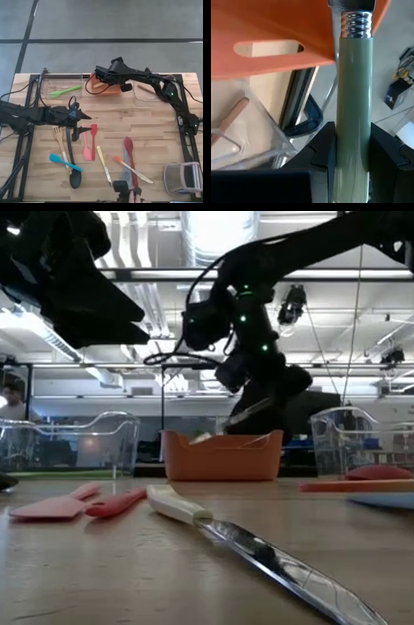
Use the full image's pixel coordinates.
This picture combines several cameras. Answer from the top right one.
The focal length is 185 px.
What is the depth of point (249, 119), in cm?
25.6
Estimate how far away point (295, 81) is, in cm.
24.1
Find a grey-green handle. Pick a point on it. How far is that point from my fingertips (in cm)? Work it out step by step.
Where the fingertips would meet: at (353, 132), depth: about 10.9 cm
Grey-green handle: at (353, 101), depth: about 8.3 cm
Ahead = object depth - fingertip depth = 8.3 - 10.9 = -2.6 cm
Right of the fingertips: about -0.3 cm
Down from the fingertips: about -1.8 cm
Total distance = sqrt(ahead^2 + right^2 + down^2) = sqrt((-2.6)^2 + (-0.3)^2 + (-1.8)^2) = 3.2 cm
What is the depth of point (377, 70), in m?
2.320
